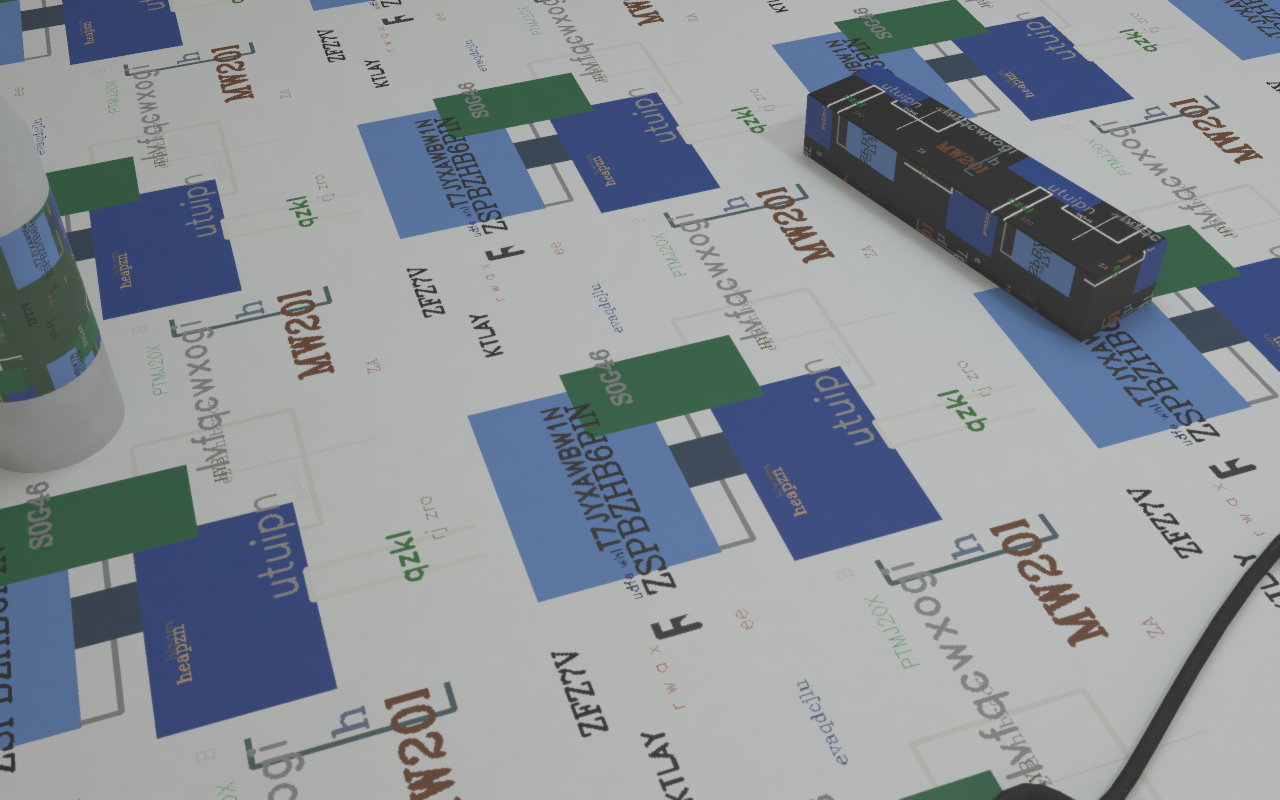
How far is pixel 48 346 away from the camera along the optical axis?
0.583m

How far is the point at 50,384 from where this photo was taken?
0.592 metres

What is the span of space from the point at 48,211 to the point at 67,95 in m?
0.303

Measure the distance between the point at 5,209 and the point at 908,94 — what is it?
430 mm

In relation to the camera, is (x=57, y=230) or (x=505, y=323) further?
(x=505, y=323)

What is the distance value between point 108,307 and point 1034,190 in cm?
43.3

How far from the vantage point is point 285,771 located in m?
0.512

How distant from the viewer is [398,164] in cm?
77.9

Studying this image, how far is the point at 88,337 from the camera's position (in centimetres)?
60.2

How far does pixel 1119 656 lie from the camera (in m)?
0.542

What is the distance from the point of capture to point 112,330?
684mm

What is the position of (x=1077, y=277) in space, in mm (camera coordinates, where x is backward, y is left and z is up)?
(-652, -190, 53)

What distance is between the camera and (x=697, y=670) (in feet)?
1.773

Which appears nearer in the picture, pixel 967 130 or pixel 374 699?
pixel 374 699

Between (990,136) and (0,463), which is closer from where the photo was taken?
(0,463)

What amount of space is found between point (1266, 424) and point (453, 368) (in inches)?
13.70

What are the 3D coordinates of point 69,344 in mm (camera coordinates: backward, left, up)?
(-591, 225, 22)
